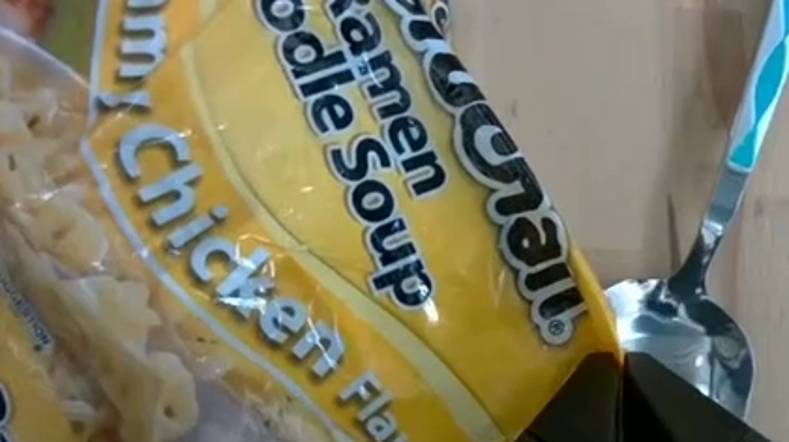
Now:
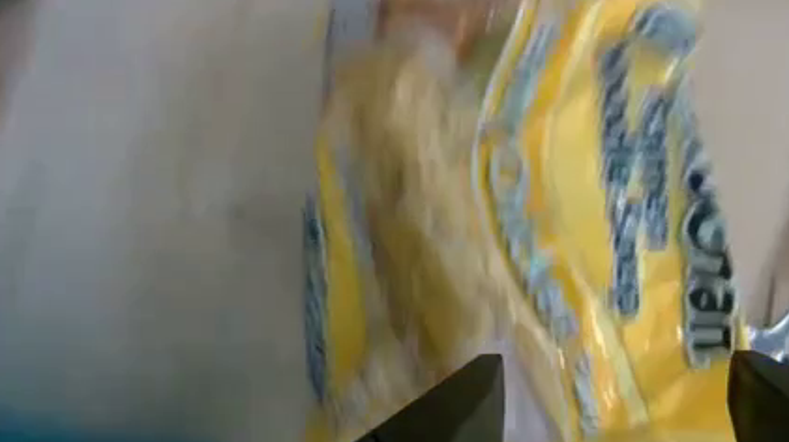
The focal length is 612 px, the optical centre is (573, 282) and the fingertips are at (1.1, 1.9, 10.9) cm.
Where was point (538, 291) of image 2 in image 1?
[260, 312]
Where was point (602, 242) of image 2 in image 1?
[338, 211]
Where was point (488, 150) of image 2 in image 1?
[112, 134]
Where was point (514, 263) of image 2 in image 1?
[196, 281]
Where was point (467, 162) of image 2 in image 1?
[82, 161]
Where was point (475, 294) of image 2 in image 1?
[146, 347]
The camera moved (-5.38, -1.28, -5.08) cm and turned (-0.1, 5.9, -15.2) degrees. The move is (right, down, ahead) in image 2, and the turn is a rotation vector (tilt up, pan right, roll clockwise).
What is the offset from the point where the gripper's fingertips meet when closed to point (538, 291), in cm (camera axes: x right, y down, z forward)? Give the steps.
Match in image 1: (260, 312)
Lens distortion: small
Without the rotation = (260, 312) rotated by (0.1, -5.9, 15.2) degrees = (180, 216)
Parallax in x = 180 − 538 = -358 px
Pixels from centre = 180 − 573 = -393 px
Depth = (focal length × move right − pixels from centre × move ahead) ÷ parallax = (612 × (-5.38) − (-393) × (-5.08)) ÷ (-358) = (-3292.56 − 1996.44) ÷ (-358) = -5289 ÷ (-358) = 14.8 cm
Right of the camera = (x − centre x) × depth ÷ focal length = (538 − 573) × 14.8 ÷ 612 = -0.8 cm
Down from the camera = (y − centre y) × depth ÷ focal length = (291 − 282) × 14.8 ÷ 612 = 0.2 cm
Offset = (right, down, depth) − fingertips = (-0.8, 0.2, 14.8) − (1.1, 1.9, 10.9) = (-1.9, -1.7, 3.9) cm
Between the fingers? no
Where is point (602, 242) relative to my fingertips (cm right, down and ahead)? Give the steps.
Match in image 1: (338, 211)
Lens distortion: small
Without the rotation = (338, 211) rotated by (0.1, -5.9, 15.2) degrees = (292, 136)
Parallax in x = 292 − 602 = -310 px
Pixels from centre = 292 − 573 = -281 px
Depth = (focal length × move right − pixels from centre × move ahead) ÷ parallax = (612 × (-5.38) − (-281) × (-5.08)) ÷ (-310) = (-3292.56 − 1427.48) ÷ (-310) = -4720.04 ÷ (-310) = 15.2 cm
Right of the camera = (x − centre x) × depth ÷ focal length = (602 − 573) × 15.2 ÷ 612 = 0.7 cm
Down from the camera = (y − centre y) × depth ÷ focal length = (242 − 282) × 15.2 ÷ 612 = -1.0 cm
Offset = (right, down, depth) − fingertips = (0.7, -1.0, 15.2) − (1.1, 1.9, 10.9) = (-0.4, -2.9, 4.3) cm
Between the fingers? no
